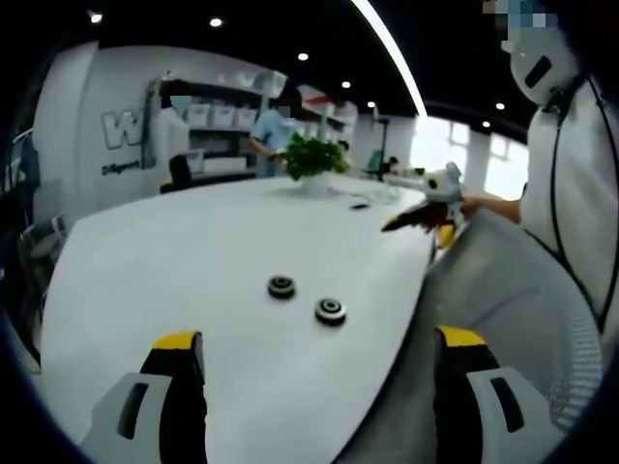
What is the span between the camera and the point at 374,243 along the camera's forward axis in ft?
1.744

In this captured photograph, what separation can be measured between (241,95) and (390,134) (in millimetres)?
4136

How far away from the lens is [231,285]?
312 mm

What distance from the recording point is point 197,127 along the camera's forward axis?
1.681 m

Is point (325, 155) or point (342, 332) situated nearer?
point (342, 332)

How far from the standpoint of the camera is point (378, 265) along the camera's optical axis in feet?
1.383

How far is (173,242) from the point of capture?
1.380ft

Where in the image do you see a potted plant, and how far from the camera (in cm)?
[310,156], 91.2 cm

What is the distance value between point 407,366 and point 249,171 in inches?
112.04

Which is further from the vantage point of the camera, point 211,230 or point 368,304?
point 211,230

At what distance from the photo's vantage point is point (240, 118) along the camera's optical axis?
204.1 cm

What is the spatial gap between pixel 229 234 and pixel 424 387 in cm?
50.6

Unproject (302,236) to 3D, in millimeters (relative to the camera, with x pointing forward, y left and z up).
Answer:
(525, 33, 2)

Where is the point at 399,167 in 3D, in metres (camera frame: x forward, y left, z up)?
(4.864, -2.218, 1.821)

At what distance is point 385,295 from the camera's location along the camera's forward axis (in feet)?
1.071

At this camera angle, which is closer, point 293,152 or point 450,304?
point 450,304

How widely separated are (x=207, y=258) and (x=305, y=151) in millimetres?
709

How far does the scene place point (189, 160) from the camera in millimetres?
1930
